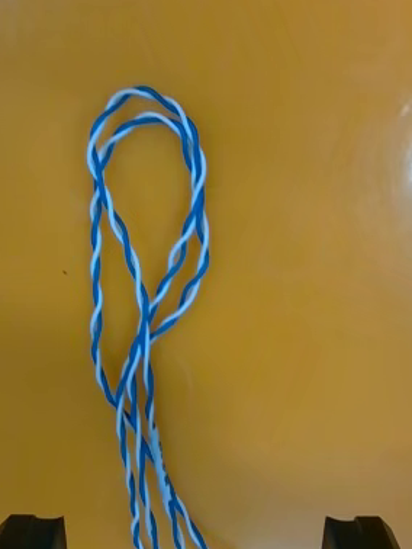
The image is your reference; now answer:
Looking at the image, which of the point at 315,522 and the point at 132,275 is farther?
the point at 315,522

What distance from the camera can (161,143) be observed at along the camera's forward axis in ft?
0.439

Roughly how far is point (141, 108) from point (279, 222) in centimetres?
4.2

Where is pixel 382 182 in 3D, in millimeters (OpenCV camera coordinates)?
(42, -22, 137)

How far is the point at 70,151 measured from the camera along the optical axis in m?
0.134

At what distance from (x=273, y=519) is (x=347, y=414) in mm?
36

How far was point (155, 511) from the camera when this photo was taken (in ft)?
0.517

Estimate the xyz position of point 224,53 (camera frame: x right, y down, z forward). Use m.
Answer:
(0.004, -0.051, 0.129)

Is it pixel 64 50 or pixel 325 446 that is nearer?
pixel 64 50

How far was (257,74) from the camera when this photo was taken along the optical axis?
13.0cm

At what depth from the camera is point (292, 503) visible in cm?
15.8

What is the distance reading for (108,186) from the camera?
0.447ft

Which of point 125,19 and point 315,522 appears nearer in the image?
point 125,19

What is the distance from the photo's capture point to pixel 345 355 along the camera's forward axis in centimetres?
14.7

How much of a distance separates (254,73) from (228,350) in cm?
6.8

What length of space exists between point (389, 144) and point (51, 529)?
108 mm

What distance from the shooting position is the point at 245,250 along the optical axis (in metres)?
0.140

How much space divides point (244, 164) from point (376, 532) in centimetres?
8.1

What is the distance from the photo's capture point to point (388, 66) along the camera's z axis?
0.427ft

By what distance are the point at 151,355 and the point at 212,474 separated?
0.123 ft

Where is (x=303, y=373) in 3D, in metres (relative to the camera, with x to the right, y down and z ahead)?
(0.025, 0.025, 0.148)
